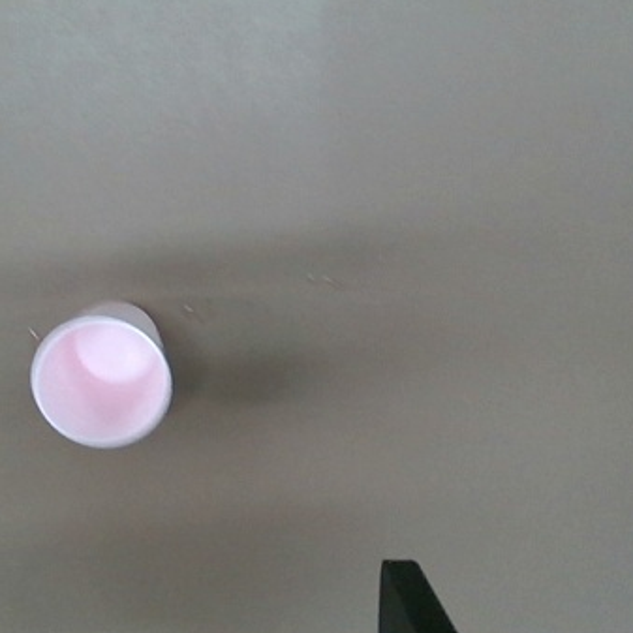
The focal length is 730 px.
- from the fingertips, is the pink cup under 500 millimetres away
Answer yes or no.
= yes
